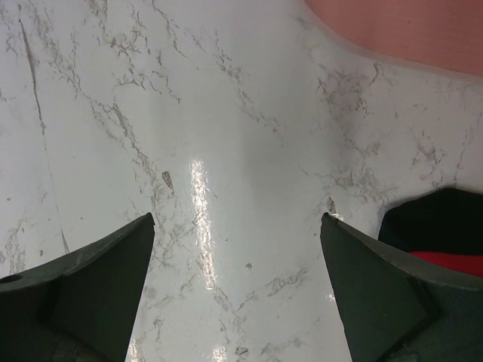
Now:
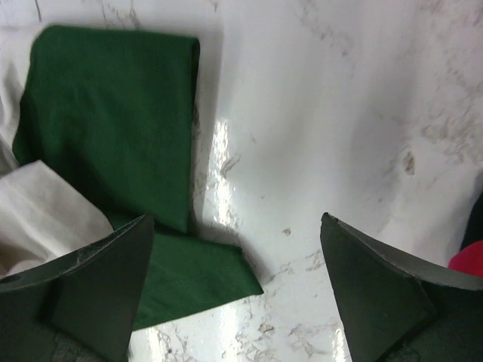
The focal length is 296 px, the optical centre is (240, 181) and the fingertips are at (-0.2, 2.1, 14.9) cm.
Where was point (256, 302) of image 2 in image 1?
[231, 328]
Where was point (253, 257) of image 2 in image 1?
[224, 290]
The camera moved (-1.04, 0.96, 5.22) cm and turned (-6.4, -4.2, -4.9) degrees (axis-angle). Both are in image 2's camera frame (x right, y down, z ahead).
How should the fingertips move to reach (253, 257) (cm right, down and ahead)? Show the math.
Same point in image 1: (224, 290)
Lens distortion: small
Corrected for the turn = (224, 290) rotated by (6.4, 4.2, 4.9) degrees = (238, 253)
Shift in x = 238 - 253 = -15 px
Pixels from centre = 238 - 240 = -2 px
Depth = (focal length * move right - pixels from centre * move ahead) / shift = (296 * (-1.04) - (-2) * 5.22) / (-15) = (-307.84 - (-10.44)) / (-15) = -297.4 / (-15) = 19.8 cm
Right of the camera = (x - centre x) * depth / focal length = (253 - 240) * 19.8 / 296 = 0.9 cm
Down from the camera = (y - centre y) * depth / focal length = (257 - 181) * 19.8 / 296 = 5.1 cm
From the fingertips = (right, down, depth) - fingertips = (0.9, 5.1, 19.8) - (-0.2, 2.1, 14.9) = (1.1, 3.0, 4.9) cm
Between the fingers? no
